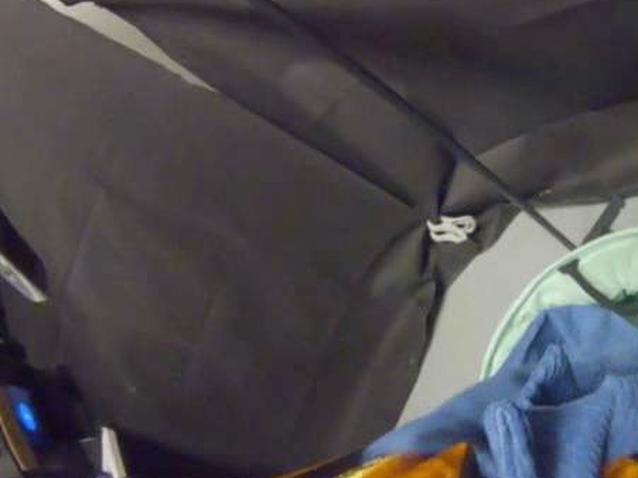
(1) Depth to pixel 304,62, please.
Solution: 63.3 cm
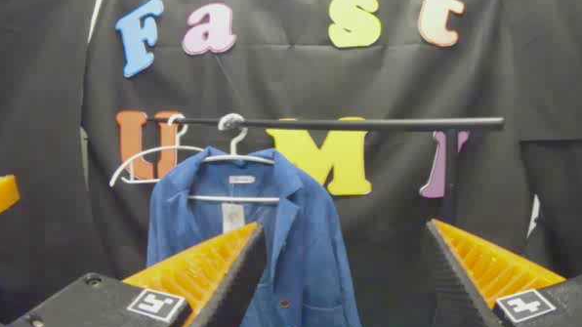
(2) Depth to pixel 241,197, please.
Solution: 65.3 cm
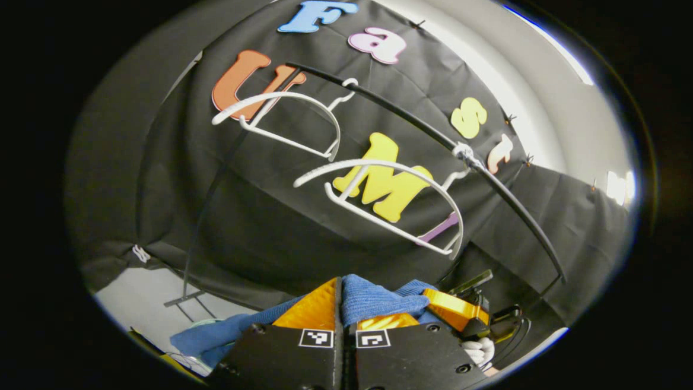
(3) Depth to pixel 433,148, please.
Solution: 67.3 cm
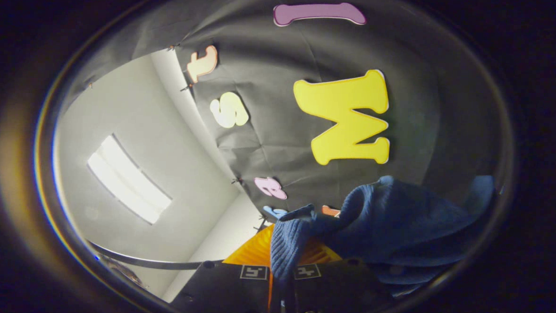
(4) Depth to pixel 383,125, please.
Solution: 37.6 cm
